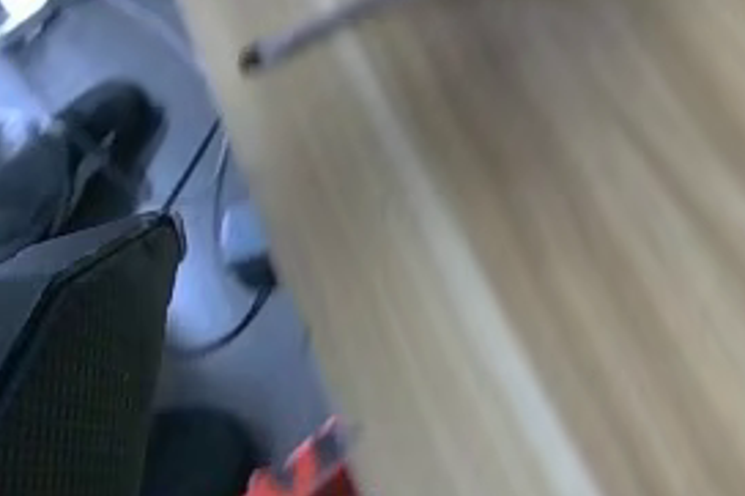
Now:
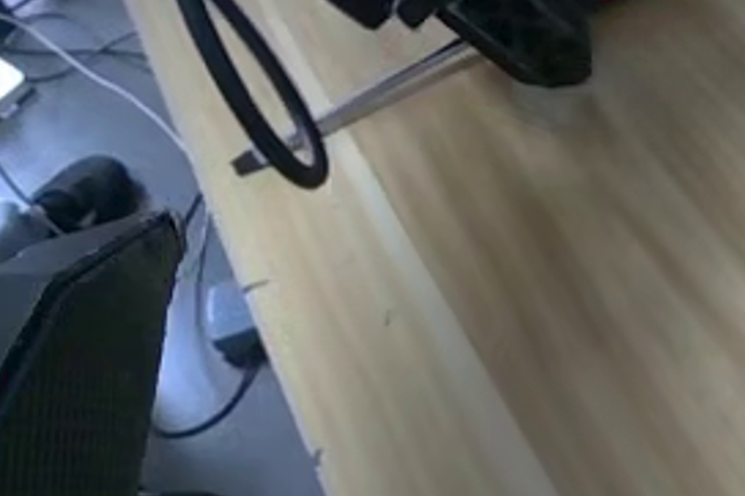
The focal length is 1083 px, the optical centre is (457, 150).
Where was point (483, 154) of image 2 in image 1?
[486, 59]
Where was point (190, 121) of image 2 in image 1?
[206, 34]
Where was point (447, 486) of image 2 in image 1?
[435, 370]
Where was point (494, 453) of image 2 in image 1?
[481, 340]
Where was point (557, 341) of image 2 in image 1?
[548, 237]
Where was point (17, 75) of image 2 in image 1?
out of view
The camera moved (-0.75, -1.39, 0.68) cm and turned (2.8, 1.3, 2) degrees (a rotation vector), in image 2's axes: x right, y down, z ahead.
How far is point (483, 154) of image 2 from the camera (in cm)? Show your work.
In image 1: (486, 59)
Lens distortion: small
With the camera's turn undone = (486, 59) rotated by (-2.8, -1.3, -2) degrees = (459, 112)
Shift in y = 112 - 154 = -42 px
Pixels from centre = 112 - 150 = -38 px
Depth = (focal length * move down - pixels from centre * move ahead) / shift = (1083 * (-1.39) - (-38) * 0.68) / (-42) = (-1505.37 - (-25.84)) / (-42) = -1479.53 / (-42) = 35.2 cm
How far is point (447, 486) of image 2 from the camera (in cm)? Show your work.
In image 1: (435, 370)
Lens distortion: small
With the camera's turn undone = (435, 370) rotated by (-2.8, -1.3, -2) degrees = (419, 427)
Shift in y = 427 - 486 = -59 px
Pixels from centre = 427 - 150 = 277 px
Depth = (focal length * move down - pixels from centre * move ahead) / shift = (1083 * (-1.39) - 277 * 0.68) / (-59) = (-1505.37 - 188.36) / (-59) = -1693.73 / (-59) = 28.7 cm
